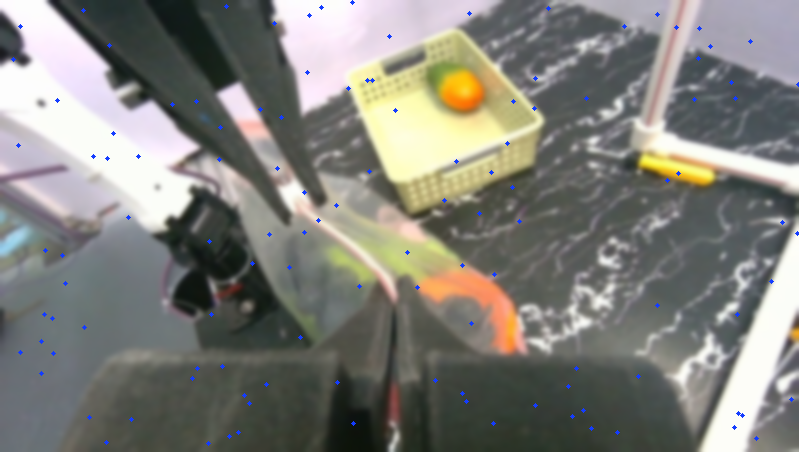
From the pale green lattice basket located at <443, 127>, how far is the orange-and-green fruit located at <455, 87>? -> 2.6 in.
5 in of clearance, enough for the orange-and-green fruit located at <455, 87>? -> Yes.
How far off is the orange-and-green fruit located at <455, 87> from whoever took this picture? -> 25.3 in.
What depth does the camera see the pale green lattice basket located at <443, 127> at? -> 26.2 in.
